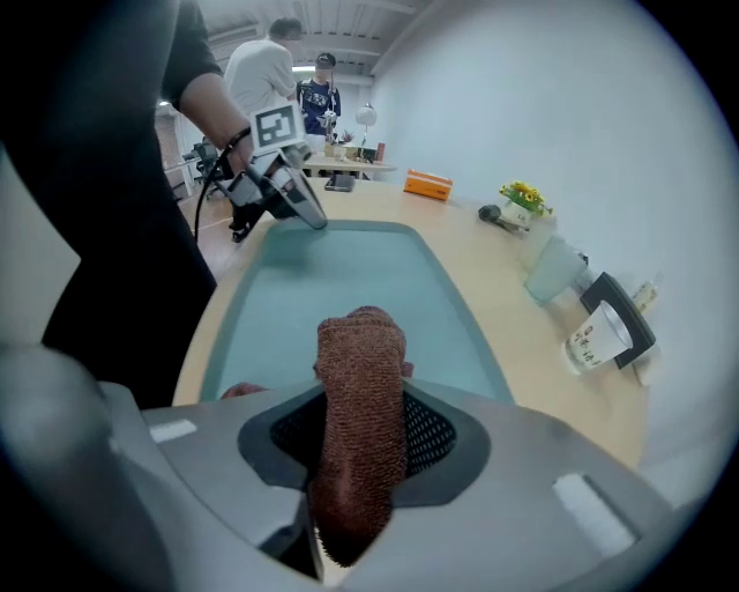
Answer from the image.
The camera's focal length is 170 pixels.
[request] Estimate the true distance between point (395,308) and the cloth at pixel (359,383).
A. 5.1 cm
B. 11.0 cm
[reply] B
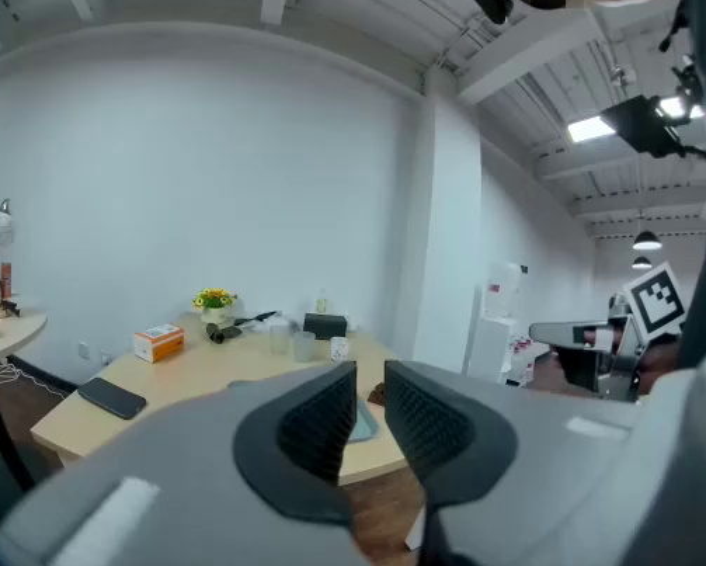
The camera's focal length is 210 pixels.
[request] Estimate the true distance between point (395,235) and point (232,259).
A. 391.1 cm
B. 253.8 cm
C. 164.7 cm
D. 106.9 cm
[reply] D
